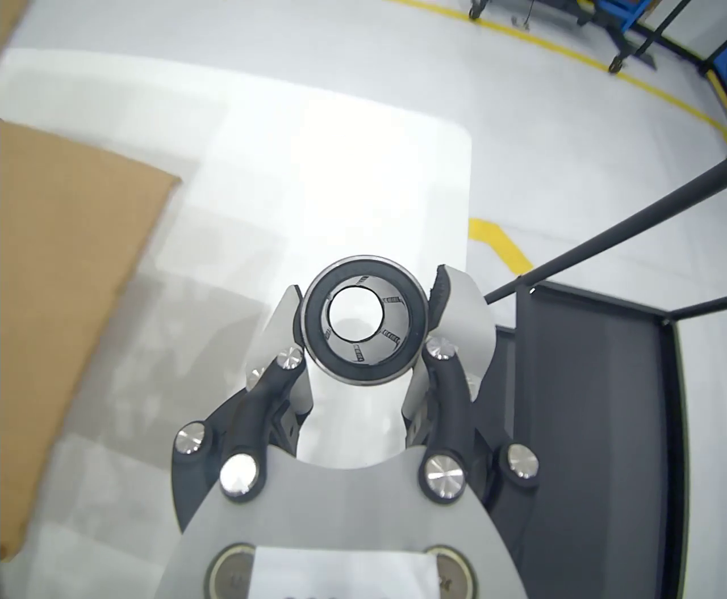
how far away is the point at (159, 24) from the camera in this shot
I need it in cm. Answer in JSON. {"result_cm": 120.6}
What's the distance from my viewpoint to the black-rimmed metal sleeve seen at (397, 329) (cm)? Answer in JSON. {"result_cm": 10.2}
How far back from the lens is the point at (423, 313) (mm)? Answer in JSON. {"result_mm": 97}
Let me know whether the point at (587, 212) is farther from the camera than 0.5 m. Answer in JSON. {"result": true}
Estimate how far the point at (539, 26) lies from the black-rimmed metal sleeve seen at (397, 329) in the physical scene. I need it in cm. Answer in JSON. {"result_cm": 258.0}
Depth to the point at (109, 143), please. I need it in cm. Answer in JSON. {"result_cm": 27.6}
